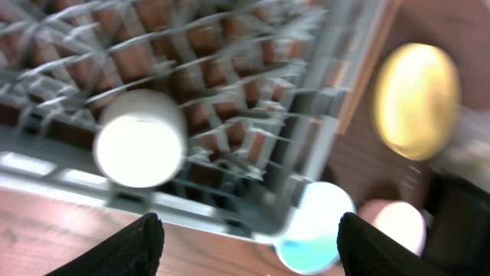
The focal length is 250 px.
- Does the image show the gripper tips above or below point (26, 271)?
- In the image, the gripper tips are above point (26, 271).
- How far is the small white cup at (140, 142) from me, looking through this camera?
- Looks like 17.2 cm.
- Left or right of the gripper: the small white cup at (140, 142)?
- Hmm, left.
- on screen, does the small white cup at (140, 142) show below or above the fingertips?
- In the camera image, the small white cup at (140, 142) is above the fingertips.
